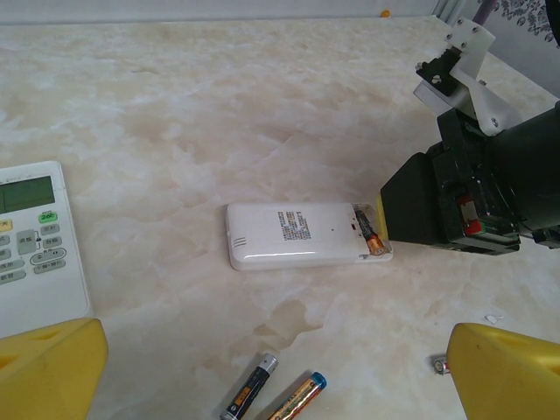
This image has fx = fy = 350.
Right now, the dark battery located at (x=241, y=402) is 0.114m from the gripper tips.
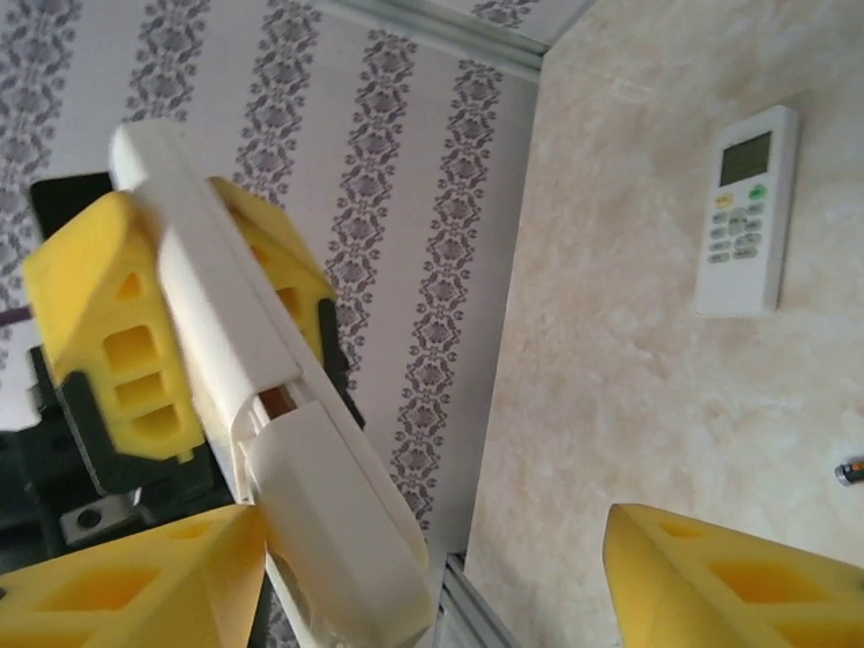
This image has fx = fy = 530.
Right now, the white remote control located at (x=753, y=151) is 0.346m from the gripper tips.
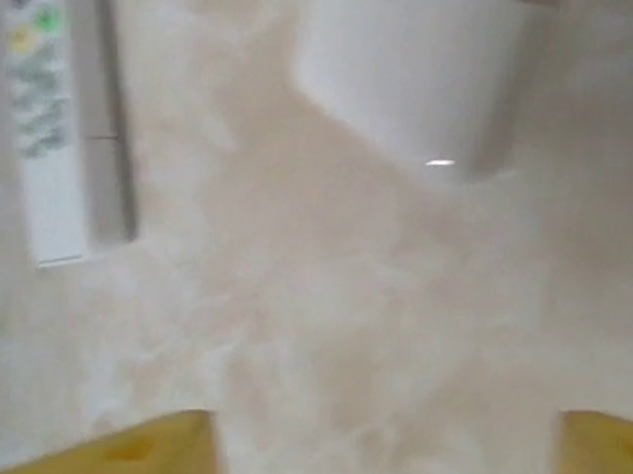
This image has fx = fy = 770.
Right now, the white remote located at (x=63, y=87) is 0.184m from the gripper tips.
